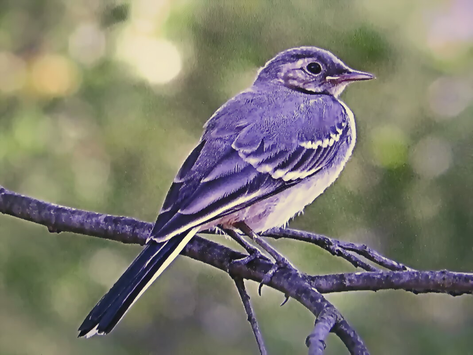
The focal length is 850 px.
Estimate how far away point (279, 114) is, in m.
0.278
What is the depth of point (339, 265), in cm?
28.3
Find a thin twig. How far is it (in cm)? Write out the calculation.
Position in the image: (341, 249)
Endpoints: (270, 229), (413, 269)
Size in pixels = sqrt((413 - 270)**2 + (269 - 229)**2) = 148 px
Actual size ~ 4.8 cm
Depth = focal length * actual size / size in pixels = 850 * 4.8 / 148 = 27.6 cm
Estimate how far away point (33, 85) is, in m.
0.313
